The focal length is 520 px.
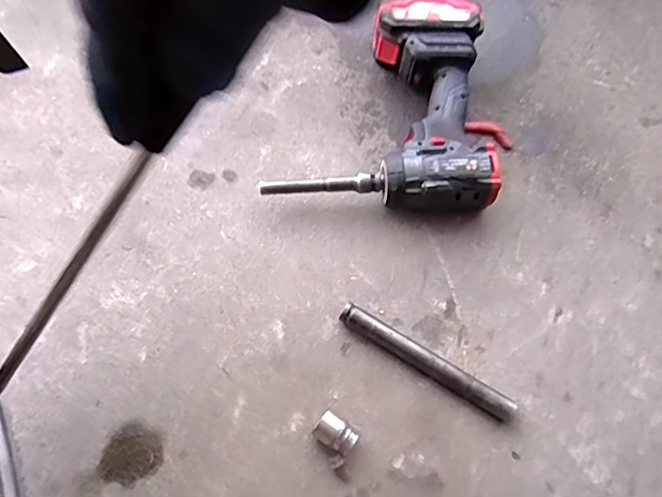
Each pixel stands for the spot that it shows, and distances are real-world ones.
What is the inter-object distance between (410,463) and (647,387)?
24.7 cm

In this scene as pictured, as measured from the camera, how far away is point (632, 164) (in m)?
0.592

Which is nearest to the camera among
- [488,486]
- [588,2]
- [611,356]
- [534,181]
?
[488,486]

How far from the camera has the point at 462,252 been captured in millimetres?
551

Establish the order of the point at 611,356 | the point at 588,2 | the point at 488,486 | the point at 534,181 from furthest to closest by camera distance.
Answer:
the point at 588,2 → the point at 534,181 → the point at 611,356 → the point at 488,486

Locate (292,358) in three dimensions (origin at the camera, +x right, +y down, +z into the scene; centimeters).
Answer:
(-3.8, 10.8, 50.7)

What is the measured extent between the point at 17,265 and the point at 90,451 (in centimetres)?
20.0

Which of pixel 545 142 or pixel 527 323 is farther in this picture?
pixel 545 142

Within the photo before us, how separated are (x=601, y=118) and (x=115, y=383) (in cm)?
61.0

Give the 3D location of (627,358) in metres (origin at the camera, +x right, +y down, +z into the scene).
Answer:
(0.297, 0.110, 0.517)

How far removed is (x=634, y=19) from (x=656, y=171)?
0.219m

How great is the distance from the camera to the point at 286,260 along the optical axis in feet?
1.774

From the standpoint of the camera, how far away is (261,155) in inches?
22.82

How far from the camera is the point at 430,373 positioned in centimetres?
50.2

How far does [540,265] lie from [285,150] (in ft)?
1.000

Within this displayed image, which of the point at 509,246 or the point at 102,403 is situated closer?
the point at 102,403

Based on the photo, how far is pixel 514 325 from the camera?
53.0cm

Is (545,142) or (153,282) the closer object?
(153,282)

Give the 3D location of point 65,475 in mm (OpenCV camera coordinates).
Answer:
(-233, 199, 454)

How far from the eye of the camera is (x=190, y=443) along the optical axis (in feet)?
1.554

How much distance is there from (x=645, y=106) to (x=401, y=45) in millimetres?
309

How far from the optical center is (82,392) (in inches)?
18.94

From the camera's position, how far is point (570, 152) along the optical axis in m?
0.596
